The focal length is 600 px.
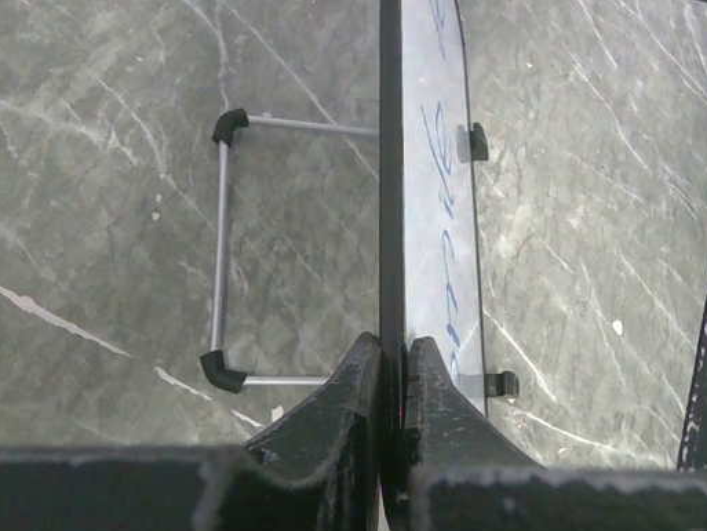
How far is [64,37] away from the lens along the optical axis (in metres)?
0.345

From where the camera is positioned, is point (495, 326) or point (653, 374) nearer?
point (495, 326)

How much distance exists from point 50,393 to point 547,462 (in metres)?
0.268

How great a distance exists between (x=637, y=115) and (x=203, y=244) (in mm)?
379

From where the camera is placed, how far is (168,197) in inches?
13.08

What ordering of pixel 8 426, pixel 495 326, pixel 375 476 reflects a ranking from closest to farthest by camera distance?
pixel 375 476 → pixel 8 426 → pixel 495 326

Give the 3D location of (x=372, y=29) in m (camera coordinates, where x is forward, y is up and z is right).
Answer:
(0.422, 0.165, 0.015)

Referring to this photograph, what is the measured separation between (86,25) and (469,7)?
27.2 centimetres

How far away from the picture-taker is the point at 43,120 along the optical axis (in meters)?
0.326

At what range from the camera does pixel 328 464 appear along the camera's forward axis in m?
0.073

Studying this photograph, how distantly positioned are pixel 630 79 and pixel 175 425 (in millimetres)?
458

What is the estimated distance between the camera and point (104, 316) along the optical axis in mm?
300

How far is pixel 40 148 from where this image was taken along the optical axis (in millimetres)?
320

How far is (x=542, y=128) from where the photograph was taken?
44.3 centimetres

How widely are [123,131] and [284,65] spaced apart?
0.356 ft

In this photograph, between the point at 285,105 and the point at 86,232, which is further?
the point at 285,105

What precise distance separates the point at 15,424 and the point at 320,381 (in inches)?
5.38

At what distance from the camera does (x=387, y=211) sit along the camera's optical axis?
5.76 inches

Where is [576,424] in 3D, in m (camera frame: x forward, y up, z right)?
(0.363, -0.101, 0.143)

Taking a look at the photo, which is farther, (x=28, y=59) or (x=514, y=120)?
(x=514, y=120)

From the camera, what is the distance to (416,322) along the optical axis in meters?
0.147

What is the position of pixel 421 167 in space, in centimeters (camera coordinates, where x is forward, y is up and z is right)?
(17.2, 2.8, 2.0)

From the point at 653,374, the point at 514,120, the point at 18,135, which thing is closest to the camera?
the point at 18,135
